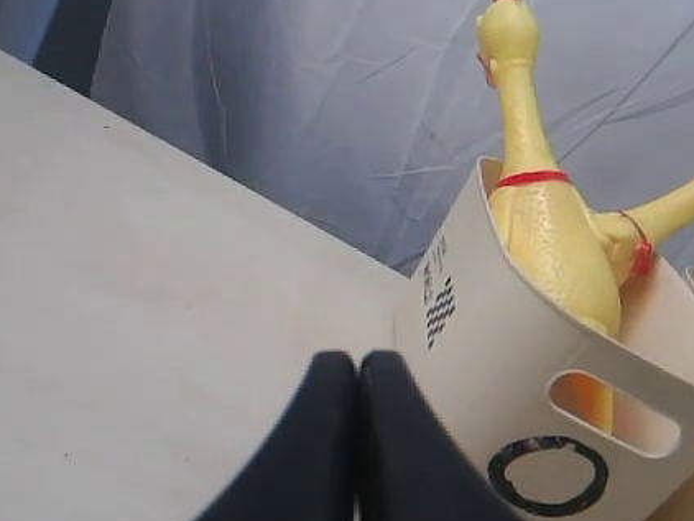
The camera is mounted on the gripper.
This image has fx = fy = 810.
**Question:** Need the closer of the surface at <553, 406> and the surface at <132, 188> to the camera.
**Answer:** The surface at <553, 406>.

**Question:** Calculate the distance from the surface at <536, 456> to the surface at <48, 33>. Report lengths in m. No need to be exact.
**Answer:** 0.87 m.

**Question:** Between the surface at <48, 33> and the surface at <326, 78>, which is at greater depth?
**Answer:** The surface at <48, 33>.

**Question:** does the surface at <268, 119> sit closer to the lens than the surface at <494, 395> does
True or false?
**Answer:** False.

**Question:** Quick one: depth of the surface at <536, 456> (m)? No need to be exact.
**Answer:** 0.46 m.

